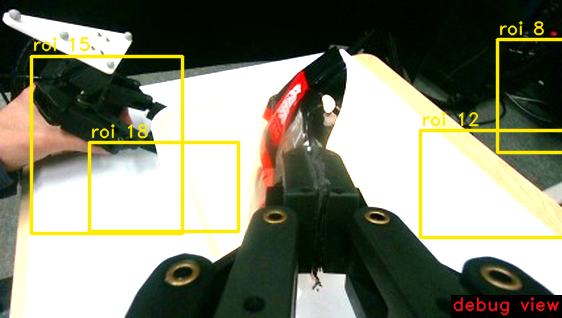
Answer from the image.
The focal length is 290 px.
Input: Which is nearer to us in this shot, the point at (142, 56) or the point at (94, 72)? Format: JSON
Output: {"result": "point at (94, 72)"}
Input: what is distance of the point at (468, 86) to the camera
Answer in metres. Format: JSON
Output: {"result_m": 1.38}
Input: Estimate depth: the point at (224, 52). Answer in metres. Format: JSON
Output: {"result_m": 1.37}
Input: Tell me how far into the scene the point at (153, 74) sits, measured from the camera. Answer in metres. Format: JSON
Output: {"result_m": 1.29}
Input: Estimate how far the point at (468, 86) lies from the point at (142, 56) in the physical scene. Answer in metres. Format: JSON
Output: {"result_m": 1.51}
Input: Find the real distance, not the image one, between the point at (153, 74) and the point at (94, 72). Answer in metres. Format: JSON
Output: {"result_m": 1.15}
